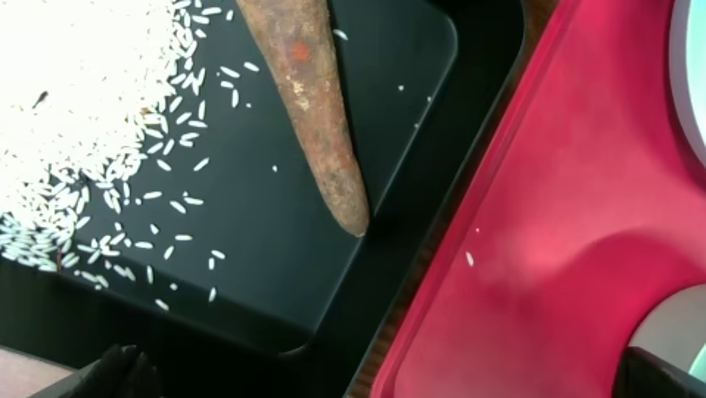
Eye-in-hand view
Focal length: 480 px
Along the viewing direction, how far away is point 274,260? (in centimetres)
20.5 centimetres
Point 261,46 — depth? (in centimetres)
17.4 centimetres
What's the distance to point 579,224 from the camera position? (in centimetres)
22.4 centimetres
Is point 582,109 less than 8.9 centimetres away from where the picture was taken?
nope
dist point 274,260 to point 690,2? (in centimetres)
21.0 centimetres
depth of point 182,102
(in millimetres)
189 millimetres
